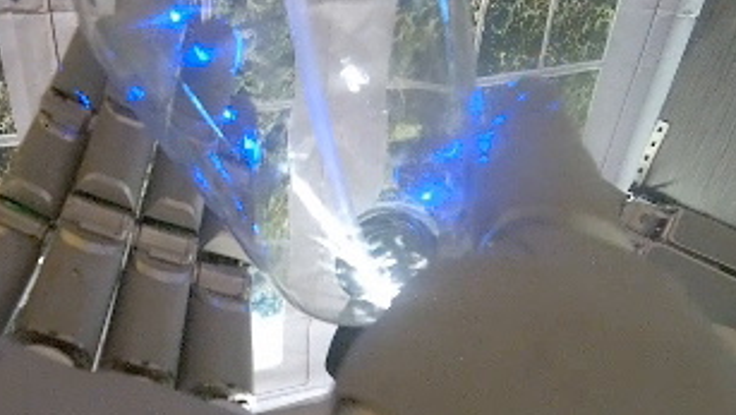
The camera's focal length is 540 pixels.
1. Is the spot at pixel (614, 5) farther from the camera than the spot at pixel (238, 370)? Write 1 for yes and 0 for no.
1
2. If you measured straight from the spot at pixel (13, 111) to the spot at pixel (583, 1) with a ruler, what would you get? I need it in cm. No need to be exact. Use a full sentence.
A string stretched from the spot at pixel (13, 111) to the spot at pixel (583, 1) would measure 79cm.
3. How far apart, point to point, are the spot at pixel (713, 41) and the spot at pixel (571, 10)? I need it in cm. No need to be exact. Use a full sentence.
Between the spot at pixel (713, 41) and the spot at pixel (571, 10), the distance is 123cm.
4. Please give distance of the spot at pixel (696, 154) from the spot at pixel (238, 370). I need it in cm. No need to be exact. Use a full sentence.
The real-world distance between the spot at pixel (696, 154) and the spot at pixel (238, 370) is approximately 214cm.
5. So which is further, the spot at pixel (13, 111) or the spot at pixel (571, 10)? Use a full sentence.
Between the spot at pixel (13, 111) and the spot at pixel (571, 10), the greater distance from the camera belongs to the spot at pixel (571, 10).
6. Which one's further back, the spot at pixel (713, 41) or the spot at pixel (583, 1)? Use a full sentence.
When the spot at pixel (713, 41) and the spot at pixel (583, 1) are compared by camera distance, the farther is the spot at pixel (713, 41).
